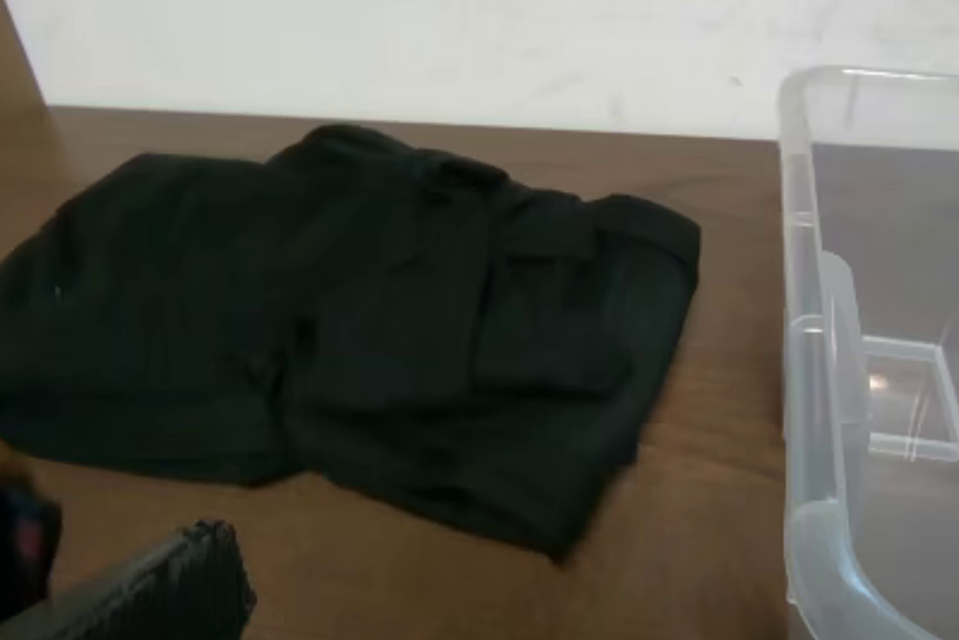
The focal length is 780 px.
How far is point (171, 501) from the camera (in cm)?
30.0
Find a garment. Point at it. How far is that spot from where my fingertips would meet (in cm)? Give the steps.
Where the fingertips would meet: pixel (589, 558), depth ~ 9.5 cm
Garment: pixel (359, 313), depth ~ 30.9 cm
Ahead = object depth - fingertip depth = 30.9 - 9.5 = 21.4 cm
Right of the fingertips ~ -9.3 cm
Down from the fingertips ~ -2.1 cm
Distance = sqrt(ahead**2 + right**2 + down**2) = sqrt(21.4**2 + (-9.3)**2 + (-2.1)**2) = 23.4 cm
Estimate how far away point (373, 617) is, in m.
0.261
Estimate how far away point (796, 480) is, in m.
0.145
